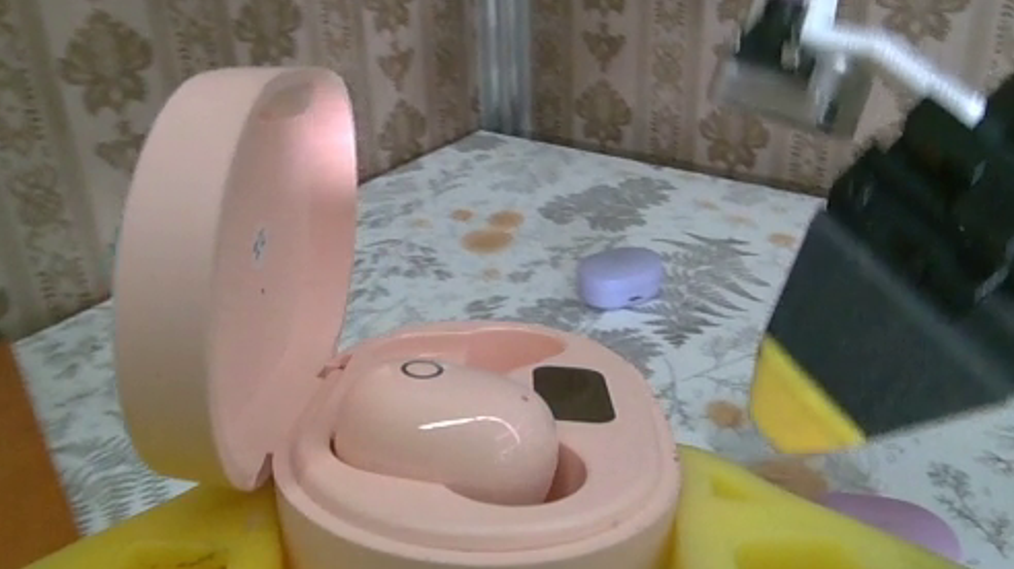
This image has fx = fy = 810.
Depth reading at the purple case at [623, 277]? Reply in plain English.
Roughly 20.4 in.
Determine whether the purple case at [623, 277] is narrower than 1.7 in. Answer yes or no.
no
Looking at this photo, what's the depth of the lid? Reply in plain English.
Somewhere near 3.0 in.
